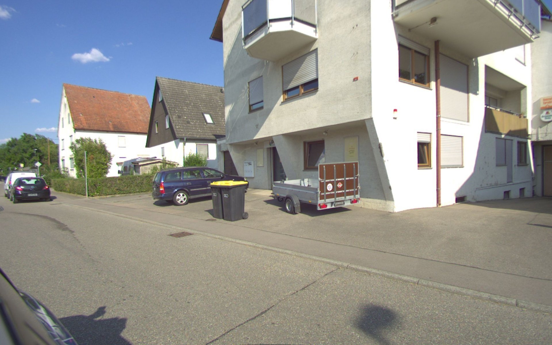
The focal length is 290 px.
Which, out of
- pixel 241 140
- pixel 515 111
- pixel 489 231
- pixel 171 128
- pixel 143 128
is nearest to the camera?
pixel 489 231

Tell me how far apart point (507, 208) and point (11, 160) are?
100455mm

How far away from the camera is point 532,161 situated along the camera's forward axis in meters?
16.6

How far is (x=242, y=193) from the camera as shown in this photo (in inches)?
321

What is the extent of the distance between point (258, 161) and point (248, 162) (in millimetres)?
840

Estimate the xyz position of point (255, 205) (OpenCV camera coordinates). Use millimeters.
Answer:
(-606, 1213, 10404)

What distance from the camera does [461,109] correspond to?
36.2 feet

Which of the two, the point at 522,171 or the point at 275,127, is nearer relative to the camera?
the point at 275,127

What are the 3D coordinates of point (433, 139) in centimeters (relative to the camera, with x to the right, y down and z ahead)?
(549, -104, 971)

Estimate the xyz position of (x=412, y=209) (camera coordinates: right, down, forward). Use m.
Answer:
(4.37, 1.14, 8.88)

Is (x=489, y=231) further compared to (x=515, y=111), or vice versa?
(x=515, y=111)

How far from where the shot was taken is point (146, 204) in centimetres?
1292

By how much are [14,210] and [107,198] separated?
5.21 m

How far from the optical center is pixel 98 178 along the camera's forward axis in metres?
17.7

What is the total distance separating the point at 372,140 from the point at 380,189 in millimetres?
1600

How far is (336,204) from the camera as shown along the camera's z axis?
26.8 feet

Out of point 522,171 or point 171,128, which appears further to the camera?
point 171,128

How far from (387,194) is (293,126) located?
4008 millimetres

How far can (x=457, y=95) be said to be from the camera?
1092cm

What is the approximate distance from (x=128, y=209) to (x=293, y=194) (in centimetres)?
724

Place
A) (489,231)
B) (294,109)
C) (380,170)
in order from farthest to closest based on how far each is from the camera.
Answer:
(294,109) > (380,170) > (489,231)

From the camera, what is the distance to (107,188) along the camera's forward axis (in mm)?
18064

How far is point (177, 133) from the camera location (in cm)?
2345
